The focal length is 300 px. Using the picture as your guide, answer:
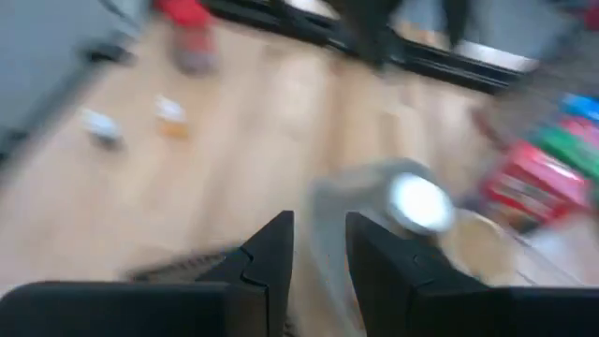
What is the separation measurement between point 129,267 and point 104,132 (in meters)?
0.146

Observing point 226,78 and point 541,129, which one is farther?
point 226,78

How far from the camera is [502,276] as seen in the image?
0.690ft

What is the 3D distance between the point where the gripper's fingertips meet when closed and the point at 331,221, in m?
0.231

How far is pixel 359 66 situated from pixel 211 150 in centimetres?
30.5

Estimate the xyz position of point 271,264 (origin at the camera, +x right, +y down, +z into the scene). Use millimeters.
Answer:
(-6, 21, 67)

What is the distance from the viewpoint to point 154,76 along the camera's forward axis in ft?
1.357

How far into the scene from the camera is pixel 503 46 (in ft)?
2.503

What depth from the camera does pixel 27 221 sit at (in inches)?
10.84

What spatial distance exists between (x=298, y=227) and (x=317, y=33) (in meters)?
0.359

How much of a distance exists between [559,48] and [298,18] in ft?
1.239

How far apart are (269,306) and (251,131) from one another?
0.342m

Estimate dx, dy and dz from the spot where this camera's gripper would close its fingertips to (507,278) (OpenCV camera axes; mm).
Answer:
(137, 57, 101)

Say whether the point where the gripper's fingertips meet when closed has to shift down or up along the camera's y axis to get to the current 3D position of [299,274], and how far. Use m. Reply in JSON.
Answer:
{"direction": "down", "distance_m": 0.083}

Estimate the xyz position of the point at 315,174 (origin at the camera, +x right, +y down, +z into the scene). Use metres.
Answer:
(0.023, 0.005, 0.371)

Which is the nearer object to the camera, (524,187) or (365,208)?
(524,187)

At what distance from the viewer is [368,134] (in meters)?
0.429

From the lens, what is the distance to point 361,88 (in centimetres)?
48.8

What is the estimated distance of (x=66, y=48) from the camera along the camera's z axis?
1.350 feet

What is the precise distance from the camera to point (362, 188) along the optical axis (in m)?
0.319

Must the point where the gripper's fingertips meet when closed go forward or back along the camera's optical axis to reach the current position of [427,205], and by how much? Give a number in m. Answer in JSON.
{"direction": "forward", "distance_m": 0.128}

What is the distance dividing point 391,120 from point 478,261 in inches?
11.00

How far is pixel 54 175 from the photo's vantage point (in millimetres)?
305

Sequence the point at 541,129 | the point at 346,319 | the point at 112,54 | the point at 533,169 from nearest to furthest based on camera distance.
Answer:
the point at 346,319, the point at 533,169, the point at 541,129, the point at 112,54

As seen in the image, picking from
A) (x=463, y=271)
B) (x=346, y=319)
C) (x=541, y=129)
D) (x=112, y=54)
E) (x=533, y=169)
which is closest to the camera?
(x=463, y=271)

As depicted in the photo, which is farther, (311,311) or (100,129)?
(100,129)

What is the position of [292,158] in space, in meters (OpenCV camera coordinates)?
(-0.006, -0.015, 0.378)
